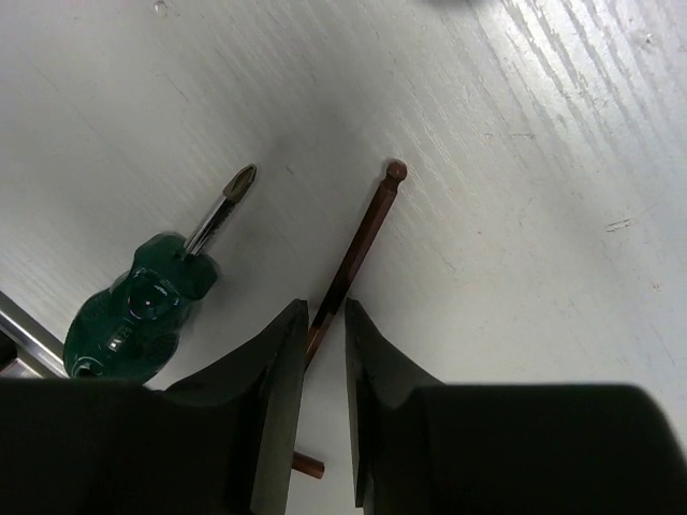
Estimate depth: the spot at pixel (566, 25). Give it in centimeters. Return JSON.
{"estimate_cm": 9.9}
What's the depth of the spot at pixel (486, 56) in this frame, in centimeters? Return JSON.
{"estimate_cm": 10.4}
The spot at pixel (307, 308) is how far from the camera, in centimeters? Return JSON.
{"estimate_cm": 14.5}
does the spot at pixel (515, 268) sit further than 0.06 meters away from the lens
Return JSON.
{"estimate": true}
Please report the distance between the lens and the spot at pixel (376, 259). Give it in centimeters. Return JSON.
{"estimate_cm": 13.5}
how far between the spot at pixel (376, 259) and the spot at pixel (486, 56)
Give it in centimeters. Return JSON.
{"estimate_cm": 6.4}
